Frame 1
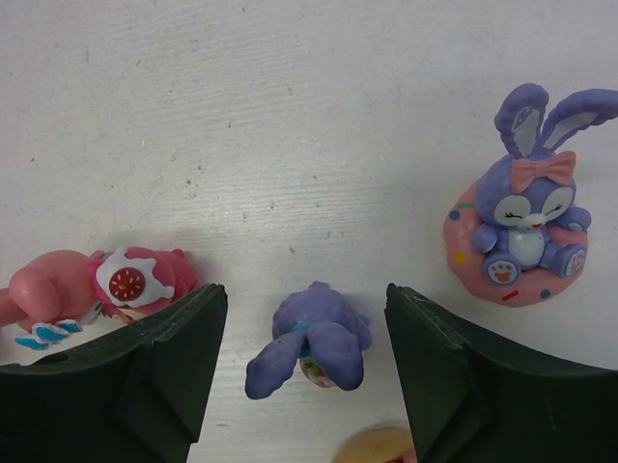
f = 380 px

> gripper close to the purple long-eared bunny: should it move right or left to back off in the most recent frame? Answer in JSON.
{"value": "left"}
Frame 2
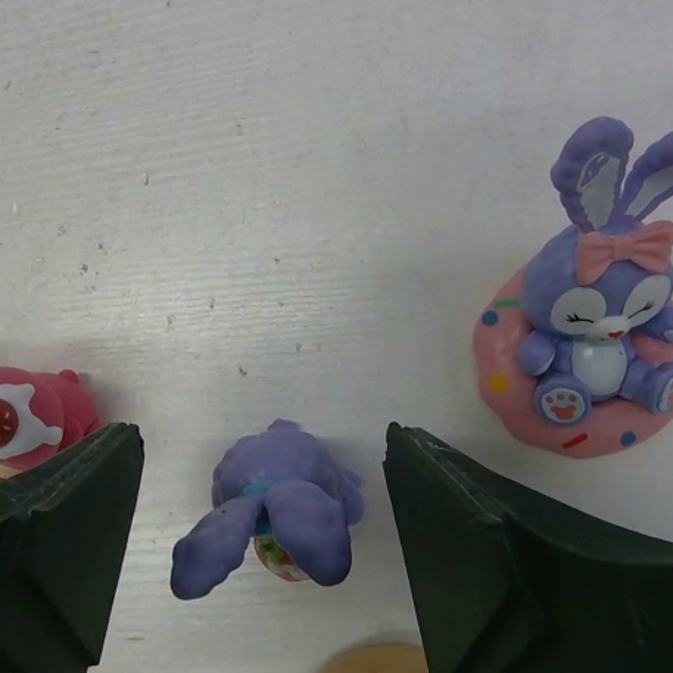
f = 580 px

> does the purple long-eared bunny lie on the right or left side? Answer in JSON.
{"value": "right"}
